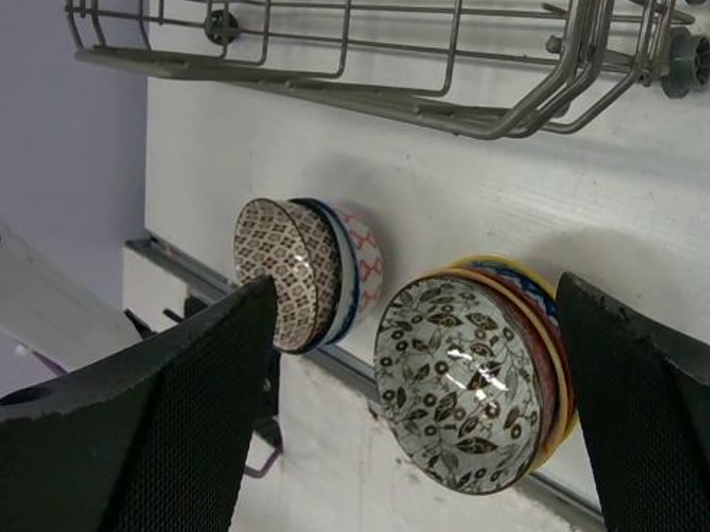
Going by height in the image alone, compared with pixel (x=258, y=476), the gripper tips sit higher.
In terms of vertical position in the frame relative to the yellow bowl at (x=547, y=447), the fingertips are further up.
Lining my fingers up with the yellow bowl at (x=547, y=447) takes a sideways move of 2.5 in to the right.
